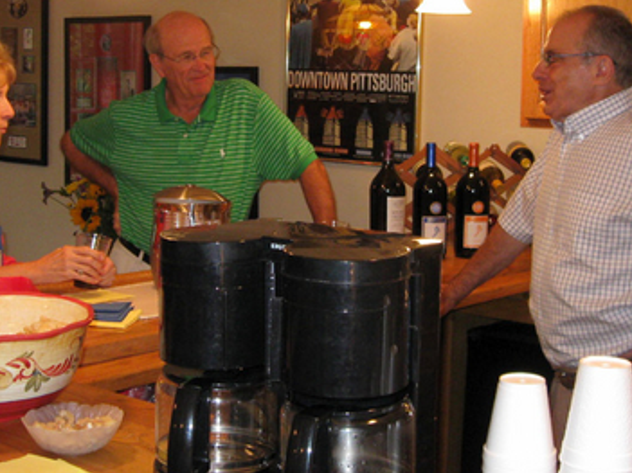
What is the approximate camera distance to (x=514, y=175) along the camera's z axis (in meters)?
4.02

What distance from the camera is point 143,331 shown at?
2.31 metres

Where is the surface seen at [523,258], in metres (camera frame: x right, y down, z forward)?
(0.77, 0.08, 3.81)

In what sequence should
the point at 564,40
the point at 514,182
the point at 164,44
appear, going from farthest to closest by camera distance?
the point at 514,182
the point at 164,44
the point at 564,40

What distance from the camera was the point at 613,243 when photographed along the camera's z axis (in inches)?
95.9

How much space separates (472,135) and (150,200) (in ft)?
5.40

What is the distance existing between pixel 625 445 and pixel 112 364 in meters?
1.31

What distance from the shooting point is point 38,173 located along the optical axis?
624cm

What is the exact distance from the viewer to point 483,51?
4.39m

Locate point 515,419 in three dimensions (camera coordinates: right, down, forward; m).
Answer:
(0.22, 0.20, 1.14)

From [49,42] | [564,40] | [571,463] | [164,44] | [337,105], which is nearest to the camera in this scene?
[571,463]

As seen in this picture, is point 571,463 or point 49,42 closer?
point 571,463

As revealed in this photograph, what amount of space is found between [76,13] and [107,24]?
0.32 m

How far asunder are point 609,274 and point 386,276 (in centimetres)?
138

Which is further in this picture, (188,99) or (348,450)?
(188,99)

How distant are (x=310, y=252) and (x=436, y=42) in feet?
11.3

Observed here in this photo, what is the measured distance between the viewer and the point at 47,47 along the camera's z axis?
6.05m

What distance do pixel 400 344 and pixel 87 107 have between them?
194 inches

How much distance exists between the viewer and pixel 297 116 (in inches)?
194

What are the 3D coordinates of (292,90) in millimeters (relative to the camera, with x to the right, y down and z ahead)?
(-114, -709, 4934)

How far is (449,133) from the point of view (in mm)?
4523

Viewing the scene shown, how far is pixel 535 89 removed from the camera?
4093mm

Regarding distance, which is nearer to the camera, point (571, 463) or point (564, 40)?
point (571, 463)
